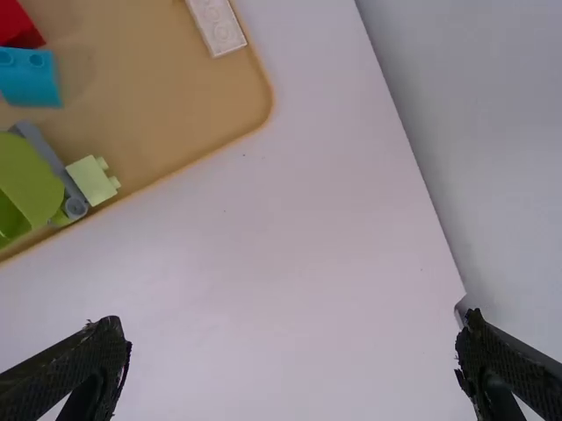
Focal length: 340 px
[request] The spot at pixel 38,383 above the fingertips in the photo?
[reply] no
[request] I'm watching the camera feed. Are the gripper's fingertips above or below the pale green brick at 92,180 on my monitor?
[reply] below
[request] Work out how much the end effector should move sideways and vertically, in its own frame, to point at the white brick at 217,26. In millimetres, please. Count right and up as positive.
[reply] [-60, 88]
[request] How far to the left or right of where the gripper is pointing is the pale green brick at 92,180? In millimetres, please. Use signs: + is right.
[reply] -138
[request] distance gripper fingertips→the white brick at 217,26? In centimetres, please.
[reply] 27.7
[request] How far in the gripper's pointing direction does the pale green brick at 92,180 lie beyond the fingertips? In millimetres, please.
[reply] 155
